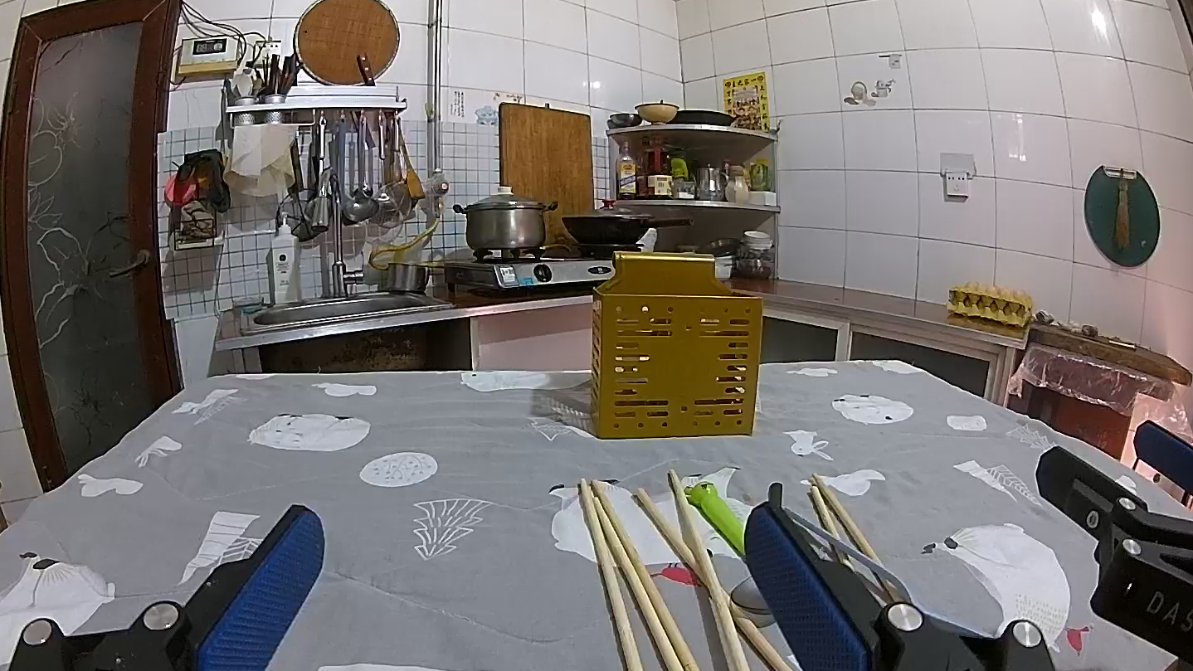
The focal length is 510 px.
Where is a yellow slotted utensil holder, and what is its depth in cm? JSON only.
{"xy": [677, 357], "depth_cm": 44.0}
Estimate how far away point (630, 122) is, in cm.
198.7
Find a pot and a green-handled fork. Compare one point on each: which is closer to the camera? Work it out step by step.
Pot: at (503, 225), depth: about 146.7 cm
Green-handled fork: at (714, 515), depth: about 30.8 cm
Comparison: 30.8 < 146.7
Answer: green-handled fork
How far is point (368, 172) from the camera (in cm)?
153.3
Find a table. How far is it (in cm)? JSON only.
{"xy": [382, 585], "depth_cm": 25.1}
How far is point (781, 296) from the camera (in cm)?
146.8
